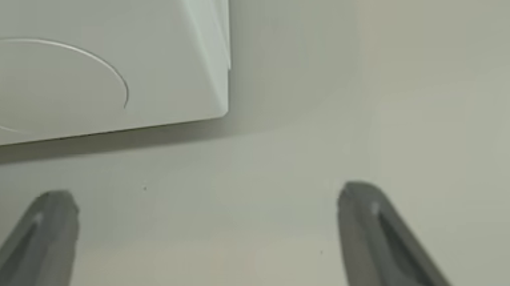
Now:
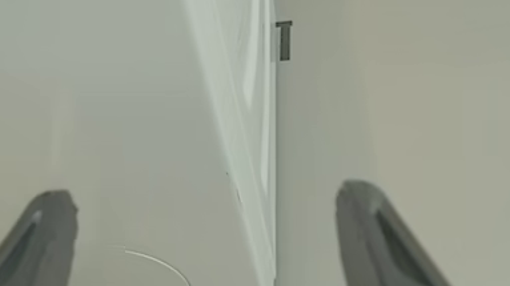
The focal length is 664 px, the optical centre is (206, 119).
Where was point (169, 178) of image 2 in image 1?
out of view
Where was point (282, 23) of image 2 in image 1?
out of view
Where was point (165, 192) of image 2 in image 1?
out of view
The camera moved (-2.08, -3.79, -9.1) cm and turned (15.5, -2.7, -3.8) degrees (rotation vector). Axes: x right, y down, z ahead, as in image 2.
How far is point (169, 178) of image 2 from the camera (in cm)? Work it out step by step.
Same point in image 1: out of view, so can't triangulate
Depth: about 39.8 cm
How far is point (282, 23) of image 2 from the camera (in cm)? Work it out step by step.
Same point in image 1: out of view, so can't triangulate
Depth: about 84.0 cm
